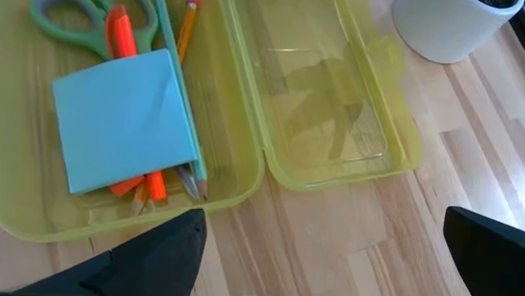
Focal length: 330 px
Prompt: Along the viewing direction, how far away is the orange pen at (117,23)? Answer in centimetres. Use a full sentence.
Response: The distance from the camera to the orange pen at (117,23) is 22 centimetres.

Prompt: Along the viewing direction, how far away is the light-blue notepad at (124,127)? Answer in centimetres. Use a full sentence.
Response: The distance from the camera to the light-blue notepad at (124,127) is 19 centimetres.

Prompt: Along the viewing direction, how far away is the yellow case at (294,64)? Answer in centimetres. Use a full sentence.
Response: The distance from the camera to the yellow case at (294,64) is 28 centimetres.

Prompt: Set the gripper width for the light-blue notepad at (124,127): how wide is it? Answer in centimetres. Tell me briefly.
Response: Edge to edge, the light-blue notepad at (124,127) spans 7 centimetres.

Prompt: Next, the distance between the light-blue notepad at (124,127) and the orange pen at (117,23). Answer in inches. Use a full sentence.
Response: Taking depth into account, the light-blue notepad at (124,127) and the orange pen at (117,23) are 3 inches apart.

